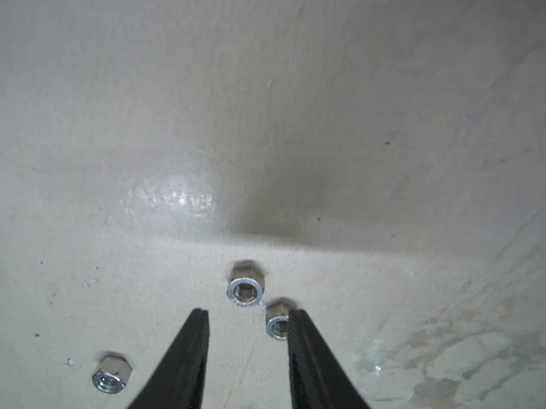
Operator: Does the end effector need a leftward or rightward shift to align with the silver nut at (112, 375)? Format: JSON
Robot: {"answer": "left"}
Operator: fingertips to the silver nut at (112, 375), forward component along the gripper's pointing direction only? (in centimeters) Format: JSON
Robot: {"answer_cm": 2.6}
